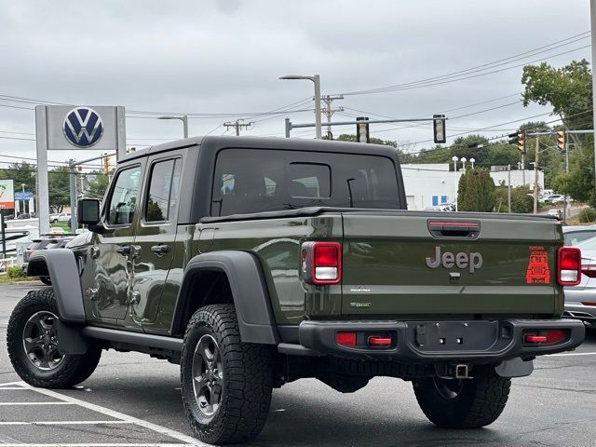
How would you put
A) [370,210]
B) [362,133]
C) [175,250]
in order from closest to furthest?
[370,210]
[175,250]
[362,133]

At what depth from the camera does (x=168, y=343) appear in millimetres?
7590

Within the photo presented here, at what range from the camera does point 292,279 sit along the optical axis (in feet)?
20.5

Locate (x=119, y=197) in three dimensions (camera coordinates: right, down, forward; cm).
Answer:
(-152, -22, 892)

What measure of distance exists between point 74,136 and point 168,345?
34.5 meters

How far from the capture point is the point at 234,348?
6.61 metres

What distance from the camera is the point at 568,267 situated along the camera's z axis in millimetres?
6922

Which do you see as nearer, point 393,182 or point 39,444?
point 39,444

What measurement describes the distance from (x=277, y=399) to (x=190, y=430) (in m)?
1.91

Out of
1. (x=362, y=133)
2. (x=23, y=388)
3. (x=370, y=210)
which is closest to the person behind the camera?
(x=370, y=210)

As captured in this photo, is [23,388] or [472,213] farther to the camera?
[23,388]

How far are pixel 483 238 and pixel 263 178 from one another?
6.74 feet

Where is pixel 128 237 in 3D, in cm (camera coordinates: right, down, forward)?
(-138, 12, 845)

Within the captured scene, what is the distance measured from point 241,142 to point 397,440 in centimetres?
247

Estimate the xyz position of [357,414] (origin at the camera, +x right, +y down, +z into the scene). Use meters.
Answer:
(0.47, 1.53, 8.34)

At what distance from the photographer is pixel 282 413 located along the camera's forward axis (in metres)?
8.39

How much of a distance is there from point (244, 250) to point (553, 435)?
260 cm

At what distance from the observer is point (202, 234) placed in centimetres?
731

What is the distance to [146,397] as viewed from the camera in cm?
924

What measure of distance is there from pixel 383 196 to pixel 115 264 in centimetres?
228

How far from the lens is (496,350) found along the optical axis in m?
6.48

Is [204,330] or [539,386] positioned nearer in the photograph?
[204,330]

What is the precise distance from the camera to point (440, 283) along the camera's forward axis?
6.41 m
